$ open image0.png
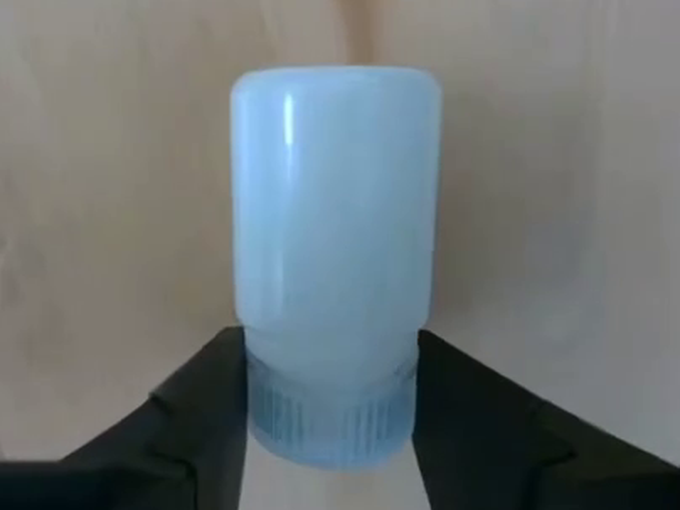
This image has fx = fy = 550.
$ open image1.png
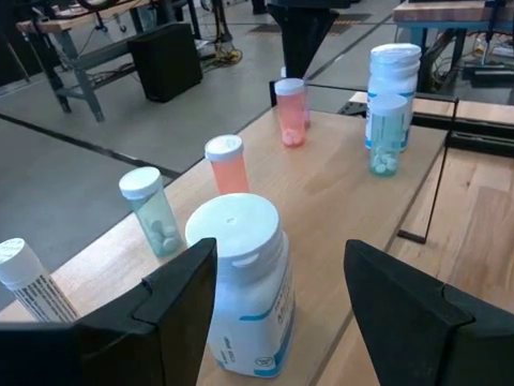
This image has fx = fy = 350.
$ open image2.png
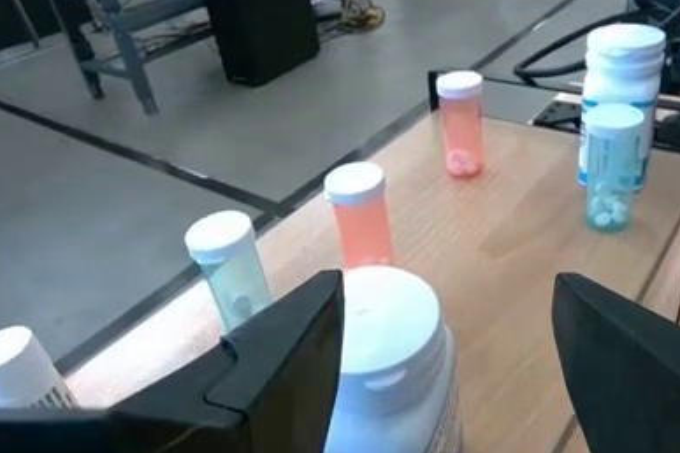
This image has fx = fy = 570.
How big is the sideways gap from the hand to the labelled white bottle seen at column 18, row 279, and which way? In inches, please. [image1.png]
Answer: 4.9 inches left.
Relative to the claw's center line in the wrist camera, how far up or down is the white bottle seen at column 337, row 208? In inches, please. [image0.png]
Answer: 1.4 inches up.
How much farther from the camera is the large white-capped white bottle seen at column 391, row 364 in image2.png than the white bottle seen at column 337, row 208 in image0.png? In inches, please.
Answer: 2.0 inches.
